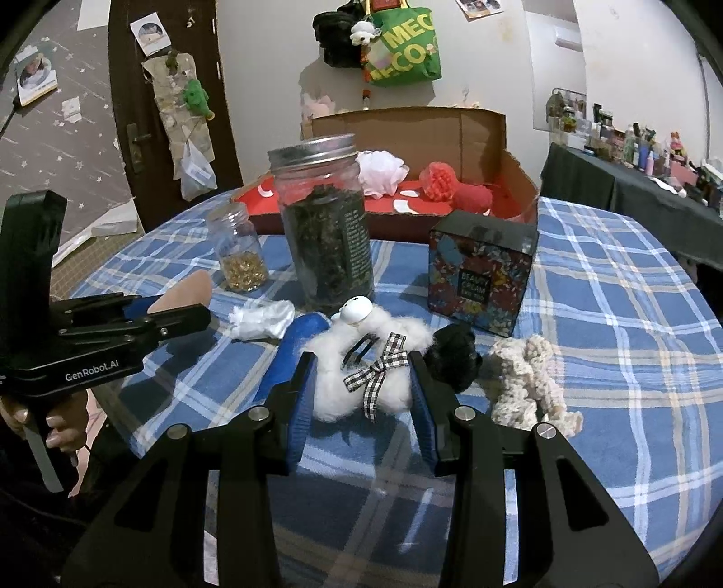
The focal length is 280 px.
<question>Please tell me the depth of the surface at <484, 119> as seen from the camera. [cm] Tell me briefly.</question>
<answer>Along the camera's viewing axis, the surface at <484, 119> is 37.0 cm out.</answer>
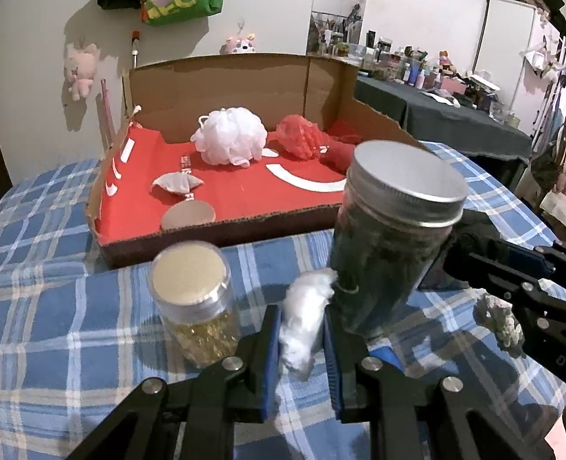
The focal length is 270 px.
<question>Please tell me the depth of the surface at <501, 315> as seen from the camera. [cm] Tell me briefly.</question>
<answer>Along the camera's viewing axis, the surface at <501, 315> is 16.8 cm out.</answer>
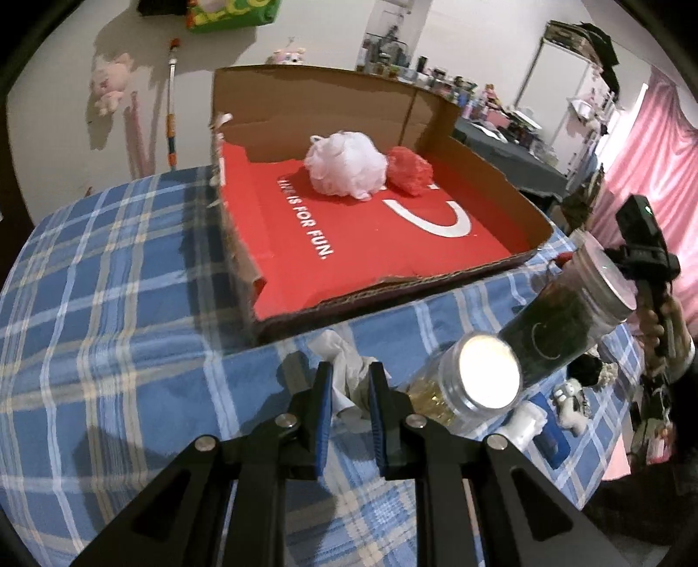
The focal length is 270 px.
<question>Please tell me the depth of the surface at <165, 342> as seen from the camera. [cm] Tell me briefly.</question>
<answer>Along the camera's viewing axis, the surface at <165, 342> is 14.5 cm out.</answer>
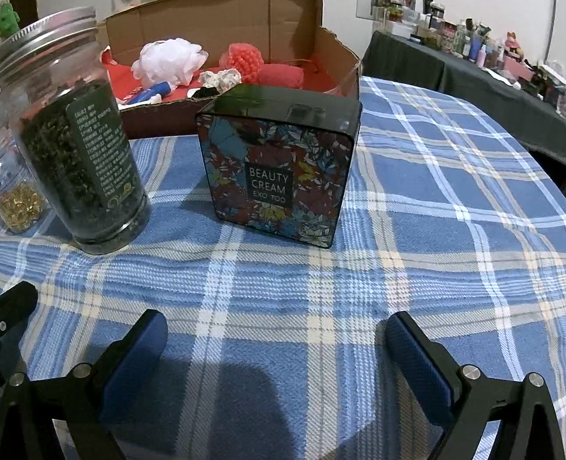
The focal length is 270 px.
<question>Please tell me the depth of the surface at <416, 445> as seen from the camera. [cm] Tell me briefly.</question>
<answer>Along the camera's viewing axis, the surface at <416, 445> is 7.0 cm out.</answer>
